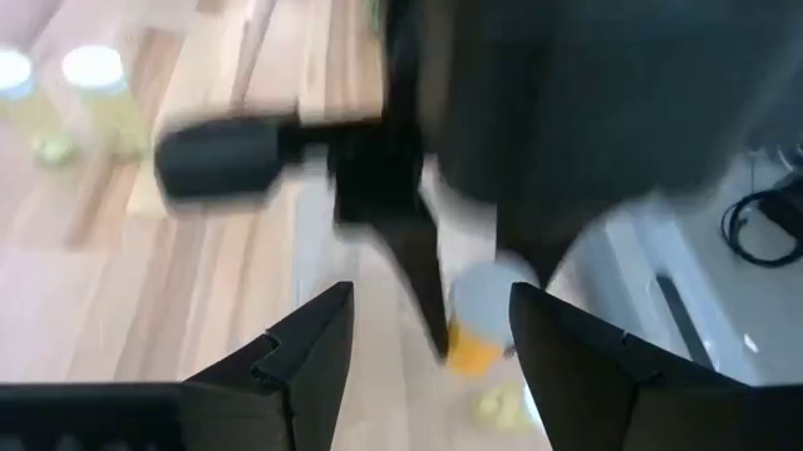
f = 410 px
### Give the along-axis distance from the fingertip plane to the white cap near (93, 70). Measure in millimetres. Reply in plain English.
The approach depth from the fingertips to the white cap near (93, 70) is about 129 millimetres.

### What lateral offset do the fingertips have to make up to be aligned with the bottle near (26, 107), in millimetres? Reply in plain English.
I need to move sideways to line up with the bottle near (26, 107), and the move is 203 millimetres left.

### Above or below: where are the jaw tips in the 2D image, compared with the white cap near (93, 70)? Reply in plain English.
In the 2D image, the jaw tips are below the white cap near (93, 70).

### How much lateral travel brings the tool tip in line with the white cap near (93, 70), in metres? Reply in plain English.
Measured left/right from the fingertips, the white cap near (93, 70) sits 0.170 metres left.

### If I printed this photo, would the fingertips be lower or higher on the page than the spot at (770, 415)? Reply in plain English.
In the photo, the fingertips appear higher than the spot at (770, 415).

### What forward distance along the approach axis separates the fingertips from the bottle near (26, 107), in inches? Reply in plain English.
Depth-wise, along the approach, the bottle near (26, 107) lies in front of the fingers by 4.7 inches.

